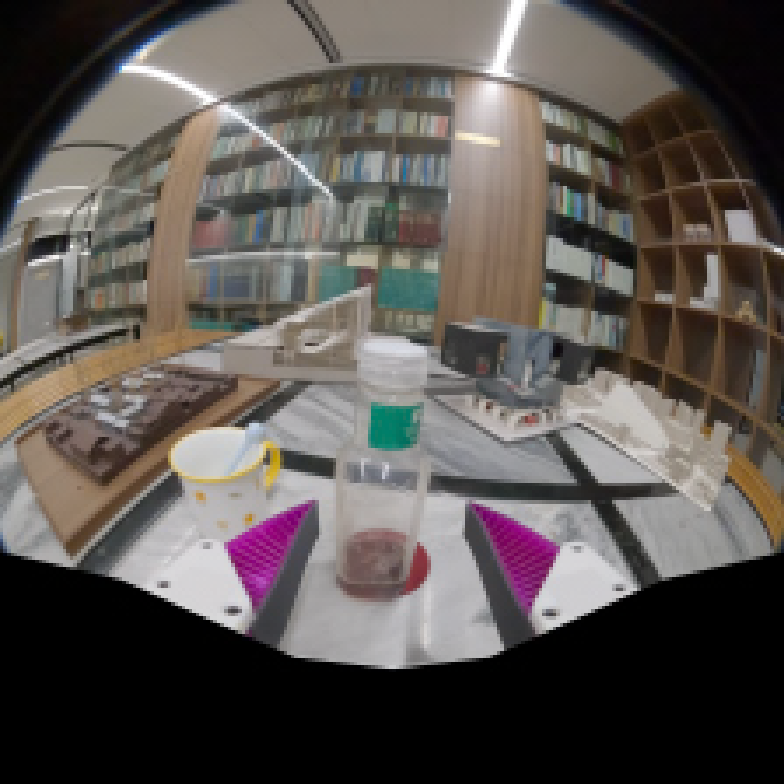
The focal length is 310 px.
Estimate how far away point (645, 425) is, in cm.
57.4
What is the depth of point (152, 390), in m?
0.452
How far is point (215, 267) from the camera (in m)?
2.173
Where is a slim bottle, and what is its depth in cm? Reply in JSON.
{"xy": [383, 474], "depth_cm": 17.1}
